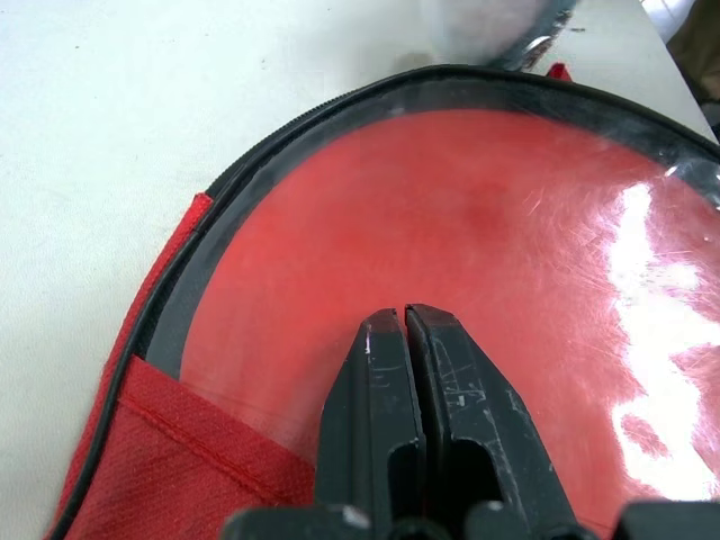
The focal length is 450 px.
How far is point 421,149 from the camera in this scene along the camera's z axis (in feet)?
0.464

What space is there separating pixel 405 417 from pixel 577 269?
80 mm

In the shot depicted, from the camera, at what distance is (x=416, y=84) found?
0.499 feet

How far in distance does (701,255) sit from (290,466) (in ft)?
0.402

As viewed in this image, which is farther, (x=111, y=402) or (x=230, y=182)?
(x=230, y=182)

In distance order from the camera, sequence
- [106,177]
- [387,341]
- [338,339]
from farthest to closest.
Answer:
[106,177] → [338,339] → [387,341]

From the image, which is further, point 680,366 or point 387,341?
point 680,366

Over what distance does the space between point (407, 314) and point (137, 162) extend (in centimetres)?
11.7

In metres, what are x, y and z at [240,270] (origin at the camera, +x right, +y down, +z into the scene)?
(-0.030, -0.001, 0.113)

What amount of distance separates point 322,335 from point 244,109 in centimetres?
11.0

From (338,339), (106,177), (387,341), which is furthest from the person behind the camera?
(106,177)

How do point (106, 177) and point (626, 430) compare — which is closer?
point (626, 430)

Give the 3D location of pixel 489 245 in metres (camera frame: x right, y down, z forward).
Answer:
(0.036, -0.008, 0.122)

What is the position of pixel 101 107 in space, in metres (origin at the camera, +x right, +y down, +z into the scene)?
(-0.101, -0.065, 0.173)

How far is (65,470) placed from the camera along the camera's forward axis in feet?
0.324

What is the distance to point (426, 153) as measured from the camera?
0.141 m

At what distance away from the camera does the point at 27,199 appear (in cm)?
14.5

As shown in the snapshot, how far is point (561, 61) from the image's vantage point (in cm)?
19.4

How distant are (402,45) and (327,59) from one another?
0.113ft

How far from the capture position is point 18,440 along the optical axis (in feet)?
0.337

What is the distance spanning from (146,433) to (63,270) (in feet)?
0.228

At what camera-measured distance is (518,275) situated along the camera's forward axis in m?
0.118

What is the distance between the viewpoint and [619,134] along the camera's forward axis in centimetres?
14.8
